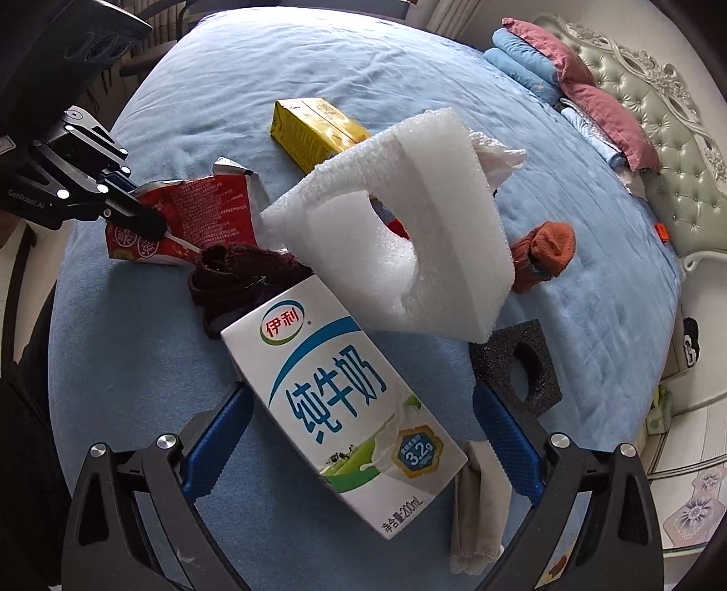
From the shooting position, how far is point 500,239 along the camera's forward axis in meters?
0.085

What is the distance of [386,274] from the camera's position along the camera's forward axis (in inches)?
4.88

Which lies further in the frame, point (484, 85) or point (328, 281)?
point (484, 85)

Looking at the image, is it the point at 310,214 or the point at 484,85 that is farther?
the point at 484,85

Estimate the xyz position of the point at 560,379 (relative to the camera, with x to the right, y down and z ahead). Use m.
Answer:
(0.169, 0.063, 0.188)

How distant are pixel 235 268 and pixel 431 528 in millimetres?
173

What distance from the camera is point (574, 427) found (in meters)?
0.175

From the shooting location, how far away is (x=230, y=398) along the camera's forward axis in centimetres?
9.2

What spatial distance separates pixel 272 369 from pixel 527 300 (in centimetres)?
21.2

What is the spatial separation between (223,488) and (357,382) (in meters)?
0.087

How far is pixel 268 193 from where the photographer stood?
0.182 m

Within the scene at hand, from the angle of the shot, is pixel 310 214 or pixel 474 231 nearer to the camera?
pixel 474 231

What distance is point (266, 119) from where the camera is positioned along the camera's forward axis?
8.87 inches

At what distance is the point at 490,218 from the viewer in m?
0.082

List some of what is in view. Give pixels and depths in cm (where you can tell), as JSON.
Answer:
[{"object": "white foam block", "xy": [400, 227]}, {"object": "beige cloth", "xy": [477, 500], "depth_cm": 11.6}, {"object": "maroon sock", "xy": [236, 268], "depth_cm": 11.9}, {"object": "white milk carton", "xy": [346, 409], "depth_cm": 9.8}, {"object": "orange sock", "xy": [545, 250], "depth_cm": 16.6}]

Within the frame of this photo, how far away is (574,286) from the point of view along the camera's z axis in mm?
249

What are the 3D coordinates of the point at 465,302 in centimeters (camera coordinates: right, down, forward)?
(3.5, -0.1, 9.0)

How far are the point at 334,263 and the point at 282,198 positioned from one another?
36 mm
